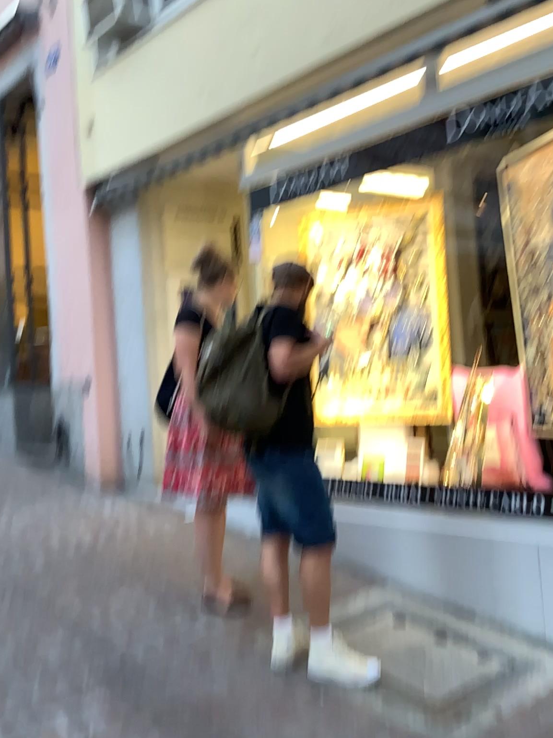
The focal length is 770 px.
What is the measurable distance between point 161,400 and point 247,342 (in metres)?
0.84

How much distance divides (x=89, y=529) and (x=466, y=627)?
7.14ft

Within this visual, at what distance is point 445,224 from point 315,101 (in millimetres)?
1144

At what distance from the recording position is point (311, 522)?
3.10 meters

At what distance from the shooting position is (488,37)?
3.53 m

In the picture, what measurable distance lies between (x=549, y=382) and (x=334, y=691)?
6.17ft

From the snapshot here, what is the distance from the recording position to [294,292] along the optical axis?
3101 millimetres

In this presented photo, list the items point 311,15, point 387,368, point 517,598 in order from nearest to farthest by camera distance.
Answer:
point 517,598
point 311,15
point 387,368

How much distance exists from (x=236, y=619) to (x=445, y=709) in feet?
3.57

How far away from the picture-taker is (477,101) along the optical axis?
147 inches

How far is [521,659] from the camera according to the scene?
3.13 metres

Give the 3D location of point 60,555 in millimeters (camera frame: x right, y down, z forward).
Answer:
(-1118, 961, 4026)

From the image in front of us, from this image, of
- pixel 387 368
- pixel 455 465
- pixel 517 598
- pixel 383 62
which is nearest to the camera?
pixel 517 598

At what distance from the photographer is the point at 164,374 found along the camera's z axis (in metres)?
3.71

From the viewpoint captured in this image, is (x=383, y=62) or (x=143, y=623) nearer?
(x=143, y=623)

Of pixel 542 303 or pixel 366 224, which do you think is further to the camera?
pixel 366 224

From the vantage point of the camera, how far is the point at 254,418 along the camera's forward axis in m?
3.08

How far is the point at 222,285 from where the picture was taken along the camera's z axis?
3.83m

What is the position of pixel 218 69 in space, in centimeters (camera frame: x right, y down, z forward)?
(-35, -182, 456)

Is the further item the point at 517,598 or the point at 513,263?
the point at 513,263

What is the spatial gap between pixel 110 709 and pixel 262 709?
559 mm

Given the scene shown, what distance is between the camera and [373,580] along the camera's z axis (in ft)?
13.5

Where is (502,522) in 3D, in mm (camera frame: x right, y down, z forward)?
(1026, 694, 3531)
